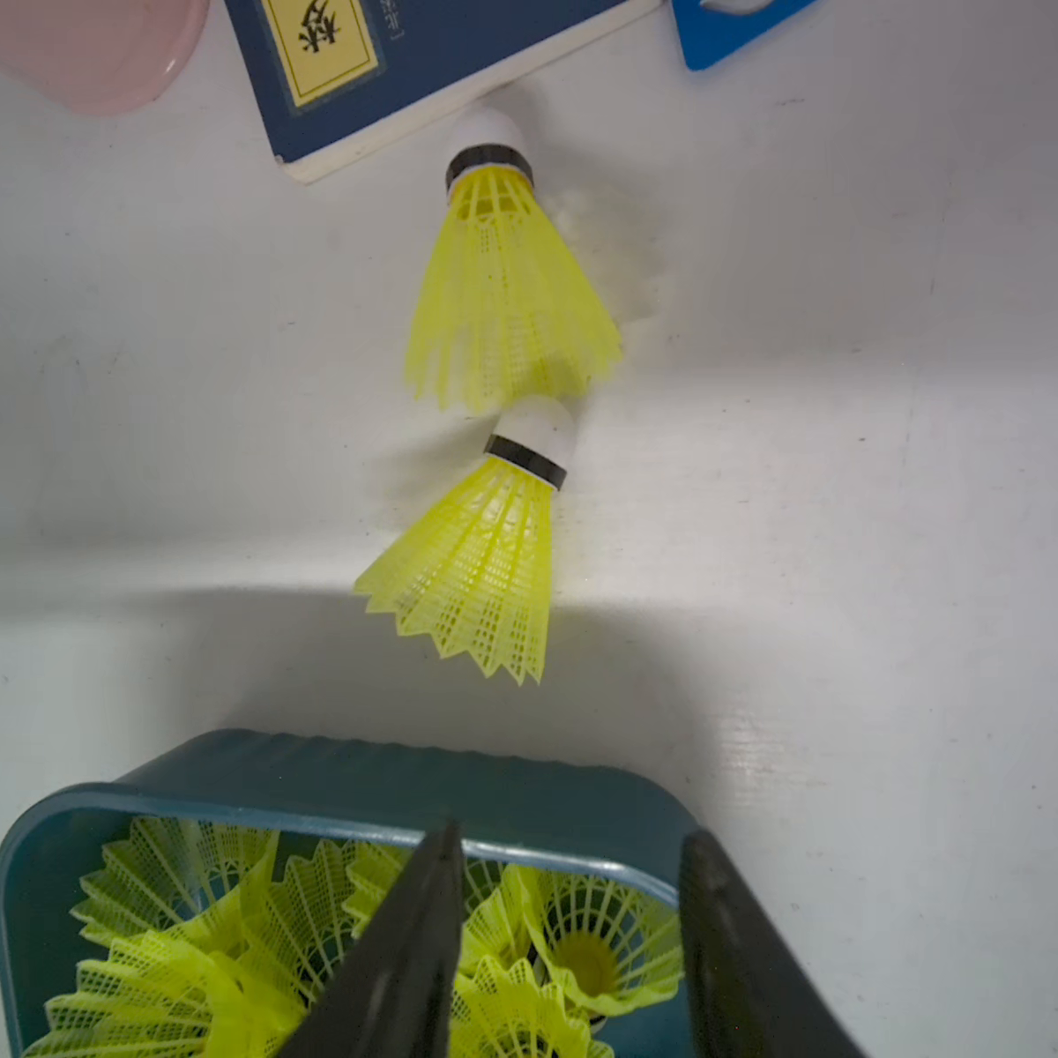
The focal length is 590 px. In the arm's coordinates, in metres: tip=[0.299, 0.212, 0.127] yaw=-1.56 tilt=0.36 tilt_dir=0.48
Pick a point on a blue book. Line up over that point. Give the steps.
Blue book: pixel (361, 68)
Where the gripper would land: (613, 630)
Error right in the image ≈ -0.081 m
Error up in the image ≈ 0.170 m
Image right, in the arm's axes = (cos(yaw), sin(yaw)) = (cos(-1.56), sin(-1.56)) = (0.011, -1.000)
Image up, in the arm's axes = (-sin(yaw), cos(yaw)) = (1.000, 0.011)
Move = error right × image right + error up × image up = -0.081 × (0.011, -1.000) + 0.170 × (1.000, 0.011) = (0.169, 0.083) m
New position = tip + move = (0.299, 0.212) + (0.169, 0.083) = (0.468, 0.295) m
Distance to move = √(0.169² + 0.083²) = 0.188 m
Lined up already (within 0.02 m)? 0.188 ≥ 0.02, so no
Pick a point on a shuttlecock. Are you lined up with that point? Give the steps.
Shuttlecock: pixel (513, 332)
Where the gripper would land: (613, 630)
Error right in the image ≈ -0.034 m
Error up in the image ≈ 0.094 m
Image right, in the arm's axes = (cos(yaw), sin(yaw)) = (cos(-1.56), sin(-1.56)) = (0.011, -1.000)
Image up, in the arm's axes = (-sin(yaw), cos(yaw)) = (1.000, 0.011)
Move = error right × image right + error up × image up = -0.034 × (0.011, -1.000) + 0.094 × (1.000, 0.011) = (0.094, 0.035) m
New position = tip + move = (0.299, 0.212) + (0.094, 0.035) = (0.393, 0.247) m
Distance to move = √(0.094² + 0.035²) = 0.100 m
Lined up (within 0.02 m)? 0.100 ≥ 0.02, so no
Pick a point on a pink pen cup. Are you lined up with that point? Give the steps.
Pink pen cup: pixel (96, 53)
Where the gripper would land: (613, 630)
Error right in the image ≈ -0.163 m
Error up in the image ≈ 0.174 m
Image right, in the arm's axes = (cos(yaw), sin(yaw)) = (cos(-1.56), sin(-1.56)) = (0.011, -1.000)
Image up, in the arm's axes = (-sin(yaw), cos(yaw)) = (1.000, 0.011)
Move = error right × image right + error up × image up = -0.163 × (0.011, -1.000) + 0.174 × (1.000, 0.011) = (0.172, 0.165) m
New position = tip + move = (0.299, 0.212) + (0.172, 0.165) = (0.471, 0.377) m
Distance to move = √(0.172² + 0.165²) = 0.238 m
Lined up (within 0.02 m)? 0.238 ≥ 0.02, so no
